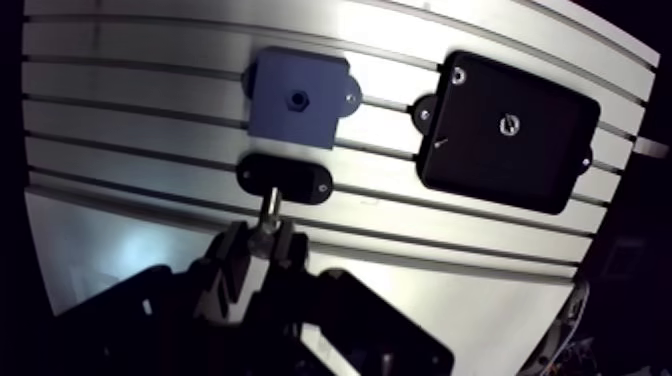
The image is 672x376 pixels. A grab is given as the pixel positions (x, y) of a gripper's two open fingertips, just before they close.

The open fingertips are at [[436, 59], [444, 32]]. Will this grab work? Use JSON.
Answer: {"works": false, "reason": "misses"}

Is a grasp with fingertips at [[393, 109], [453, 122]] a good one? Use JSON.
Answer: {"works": true}

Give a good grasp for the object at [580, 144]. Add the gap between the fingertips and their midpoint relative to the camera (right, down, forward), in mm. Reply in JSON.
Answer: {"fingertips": [[528, 88], [535, 63]], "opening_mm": 30, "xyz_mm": [215, -132, 358]}

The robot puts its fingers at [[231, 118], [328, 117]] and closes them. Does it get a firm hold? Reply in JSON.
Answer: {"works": false, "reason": "finger_hits_object"}

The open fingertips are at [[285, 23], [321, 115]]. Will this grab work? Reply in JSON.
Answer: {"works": false, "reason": "finger_hits_object"}

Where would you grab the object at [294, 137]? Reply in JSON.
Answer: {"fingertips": [[251, 86], [349, 103]]}

